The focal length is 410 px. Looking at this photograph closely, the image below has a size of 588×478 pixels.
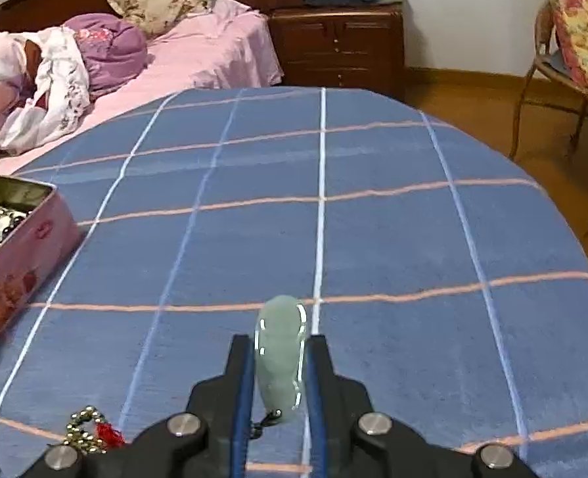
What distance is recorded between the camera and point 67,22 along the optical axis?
1072 mm

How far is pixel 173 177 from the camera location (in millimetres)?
329

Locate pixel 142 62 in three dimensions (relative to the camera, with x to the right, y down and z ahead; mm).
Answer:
(-478, -569, 1143)

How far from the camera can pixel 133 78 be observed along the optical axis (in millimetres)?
1102

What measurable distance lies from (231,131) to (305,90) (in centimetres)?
10.3

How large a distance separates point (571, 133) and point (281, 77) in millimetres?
1280

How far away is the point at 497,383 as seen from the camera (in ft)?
0.514

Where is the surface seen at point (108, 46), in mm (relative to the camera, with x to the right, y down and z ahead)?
(-551, -586, 1026)

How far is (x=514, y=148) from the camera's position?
1.243 m

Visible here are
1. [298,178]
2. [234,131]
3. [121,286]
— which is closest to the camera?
[121,286]

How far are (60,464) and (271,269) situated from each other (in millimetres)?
187

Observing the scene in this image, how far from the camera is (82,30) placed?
1025 mm

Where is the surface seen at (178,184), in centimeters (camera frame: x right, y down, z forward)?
(-9.5, -4.5, 32.1)

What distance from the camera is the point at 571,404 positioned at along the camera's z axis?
136 millimetres

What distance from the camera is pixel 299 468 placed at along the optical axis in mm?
150

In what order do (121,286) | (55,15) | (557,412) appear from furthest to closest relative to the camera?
(55,15), (121,286), (557,412)

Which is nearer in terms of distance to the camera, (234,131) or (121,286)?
(121,286)

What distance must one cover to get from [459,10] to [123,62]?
1.511 meters

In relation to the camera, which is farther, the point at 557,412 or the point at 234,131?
the point at 234,131

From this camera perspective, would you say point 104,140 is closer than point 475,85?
Yes

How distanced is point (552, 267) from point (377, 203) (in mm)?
123

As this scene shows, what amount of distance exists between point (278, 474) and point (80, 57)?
3.913 feet

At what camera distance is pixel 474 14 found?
5.171 ft
